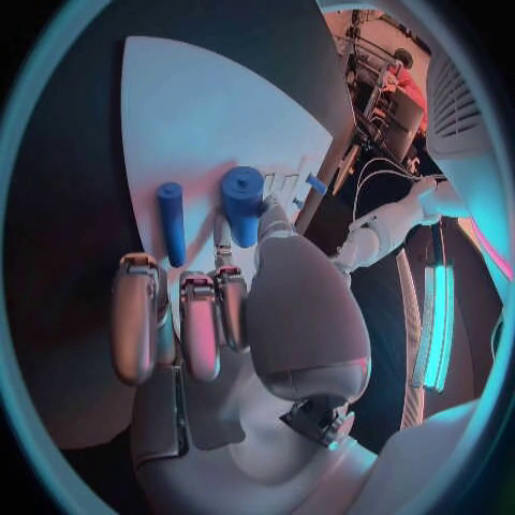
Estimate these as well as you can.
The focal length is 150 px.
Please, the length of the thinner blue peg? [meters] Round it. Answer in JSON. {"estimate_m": 0.05}
